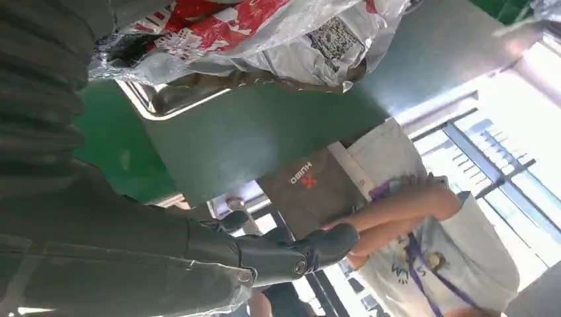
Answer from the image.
Please tell me the depth of the spot at pixel (204, 91) as seen from the camera. A rough figure will do.
about 24 centimetres

